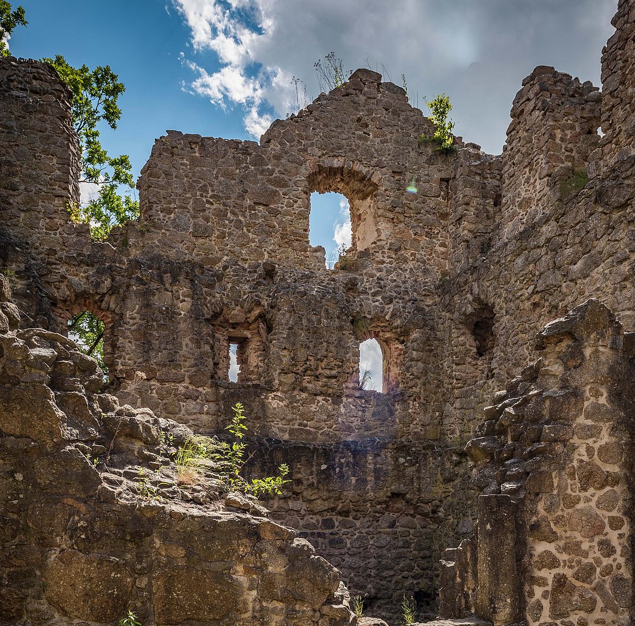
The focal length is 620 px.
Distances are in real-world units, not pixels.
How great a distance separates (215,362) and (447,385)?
4229mm

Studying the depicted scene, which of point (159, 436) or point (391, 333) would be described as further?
point (391, 333)

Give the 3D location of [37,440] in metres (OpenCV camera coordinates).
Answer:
(-2.10, 0.96, 4.74)

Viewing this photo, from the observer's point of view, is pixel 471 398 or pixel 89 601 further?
pixel 471 398

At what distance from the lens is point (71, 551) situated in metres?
4.62

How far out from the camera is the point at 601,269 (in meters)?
7.39

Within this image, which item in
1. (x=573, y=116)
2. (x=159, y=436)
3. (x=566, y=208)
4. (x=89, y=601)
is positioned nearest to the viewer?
(x=89, y=601)

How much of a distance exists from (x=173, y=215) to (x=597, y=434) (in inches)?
334

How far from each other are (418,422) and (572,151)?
17.8 feet

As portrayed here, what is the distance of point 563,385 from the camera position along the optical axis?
17.8 feet

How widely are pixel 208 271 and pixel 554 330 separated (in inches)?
281

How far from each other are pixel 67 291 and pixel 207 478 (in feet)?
20.3

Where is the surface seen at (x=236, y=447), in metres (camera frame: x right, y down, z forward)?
(-0.86, 1.44, 6.66)

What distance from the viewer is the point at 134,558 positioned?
4.69 metres

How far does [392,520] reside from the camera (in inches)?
417

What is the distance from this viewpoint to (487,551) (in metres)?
5.08

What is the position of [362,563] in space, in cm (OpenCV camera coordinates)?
(74, 413, 1023)

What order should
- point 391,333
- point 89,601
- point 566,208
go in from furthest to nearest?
point 391,333 > point 566,208 > point 89,601

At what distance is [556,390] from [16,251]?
8.62m

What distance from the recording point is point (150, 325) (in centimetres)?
1049

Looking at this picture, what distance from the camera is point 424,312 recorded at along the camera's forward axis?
39.4ft

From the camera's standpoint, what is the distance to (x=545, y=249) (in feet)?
28.2

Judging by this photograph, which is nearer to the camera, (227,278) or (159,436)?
(159,436)
